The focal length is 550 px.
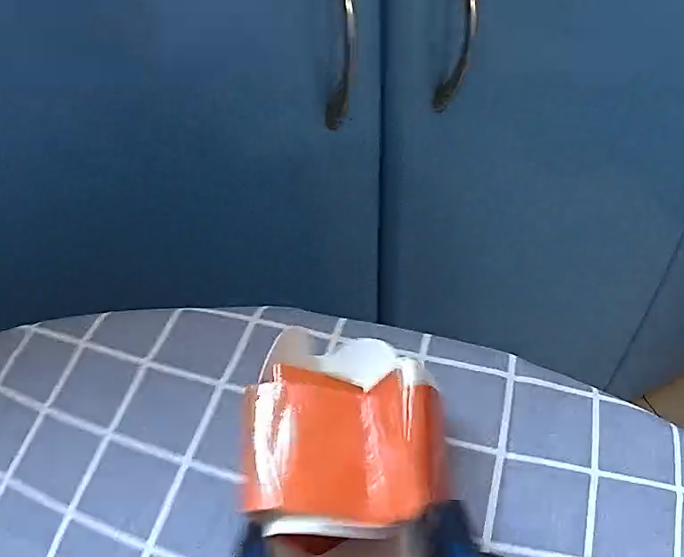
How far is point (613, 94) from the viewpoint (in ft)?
1.12

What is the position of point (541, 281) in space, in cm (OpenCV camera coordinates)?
(17.3, -0.2, 45.9)

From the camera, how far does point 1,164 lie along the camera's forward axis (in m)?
0.22

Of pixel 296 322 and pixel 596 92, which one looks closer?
pixel 296 322

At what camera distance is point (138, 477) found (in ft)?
0.44

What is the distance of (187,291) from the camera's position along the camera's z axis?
312 millimetres

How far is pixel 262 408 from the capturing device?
11.4 cm

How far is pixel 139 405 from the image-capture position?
15.0 centimetres

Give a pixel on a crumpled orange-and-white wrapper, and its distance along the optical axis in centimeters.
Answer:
(340, 459), 10.8 centimeters

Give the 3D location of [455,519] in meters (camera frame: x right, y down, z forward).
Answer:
(0.023, 0.048, 0.102)

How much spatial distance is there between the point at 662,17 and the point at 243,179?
30.7 cm

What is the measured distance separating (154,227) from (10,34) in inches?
5.06

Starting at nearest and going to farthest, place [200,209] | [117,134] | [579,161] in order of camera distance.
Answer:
1. [117,134]
2. [200,209]
3. [579,161]

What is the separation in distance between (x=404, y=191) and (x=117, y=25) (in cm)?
19.3

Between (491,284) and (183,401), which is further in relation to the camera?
(491,284)

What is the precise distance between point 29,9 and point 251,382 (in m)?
0.18

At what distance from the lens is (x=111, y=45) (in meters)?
0.21

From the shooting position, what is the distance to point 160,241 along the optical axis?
0.28 meters
